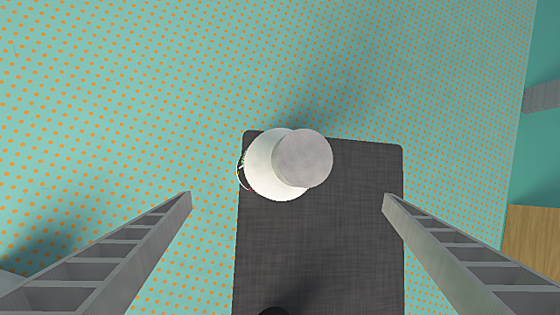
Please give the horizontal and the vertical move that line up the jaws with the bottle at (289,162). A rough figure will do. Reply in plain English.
The end effector points straight at the bottle at (289,162) after shifting 1 millimetre to the right and 16 millimetres up.
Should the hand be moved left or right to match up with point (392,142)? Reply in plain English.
Compared with the jaws, point (392,142) is off to the right.
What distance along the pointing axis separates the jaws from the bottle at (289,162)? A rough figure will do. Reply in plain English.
The along-axis distance from the fingertips to the bottle at (289,162) works out to 10 millimetres.
